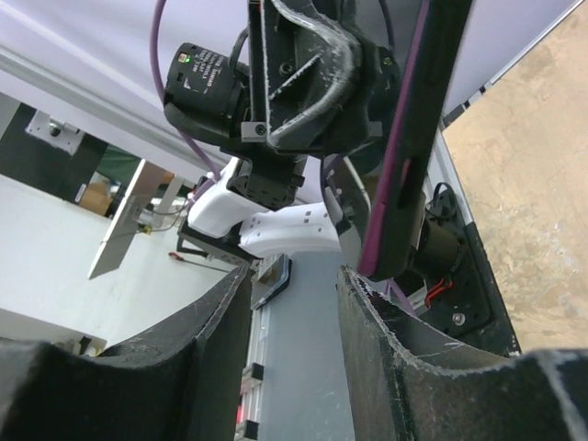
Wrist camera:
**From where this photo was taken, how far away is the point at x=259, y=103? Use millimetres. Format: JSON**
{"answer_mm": 216}

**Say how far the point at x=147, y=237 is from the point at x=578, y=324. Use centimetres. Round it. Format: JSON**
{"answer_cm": 295}

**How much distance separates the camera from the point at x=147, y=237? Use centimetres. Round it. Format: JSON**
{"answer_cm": 296}

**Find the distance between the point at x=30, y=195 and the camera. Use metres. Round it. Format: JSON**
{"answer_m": 2.64}

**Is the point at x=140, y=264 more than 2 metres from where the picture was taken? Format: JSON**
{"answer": true}

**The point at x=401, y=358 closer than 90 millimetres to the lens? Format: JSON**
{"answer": true}

